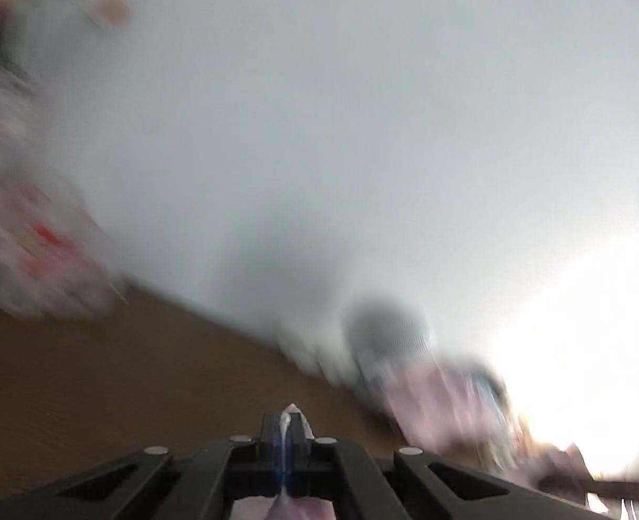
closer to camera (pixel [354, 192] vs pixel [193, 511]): pixel [193, 511]
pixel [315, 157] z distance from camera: 53 cm
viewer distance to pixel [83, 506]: 5 cm
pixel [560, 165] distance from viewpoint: 53 cm
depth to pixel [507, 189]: 54 cm
